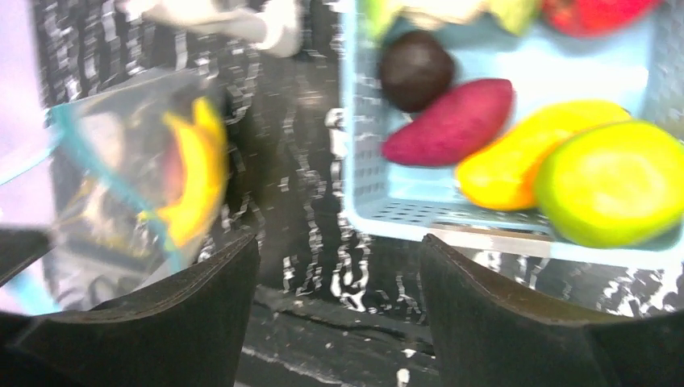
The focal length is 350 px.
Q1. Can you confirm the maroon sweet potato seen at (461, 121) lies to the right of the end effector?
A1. yes

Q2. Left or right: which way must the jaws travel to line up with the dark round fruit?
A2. right

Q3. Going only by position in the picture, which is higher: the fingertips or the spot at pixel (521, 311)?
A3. the fingertips

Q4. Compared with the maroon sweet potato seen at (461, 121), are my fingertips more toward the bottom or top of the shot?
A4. bottom

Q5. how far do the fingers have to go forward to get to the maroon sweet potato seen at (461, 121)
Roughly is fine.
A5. 13 cm

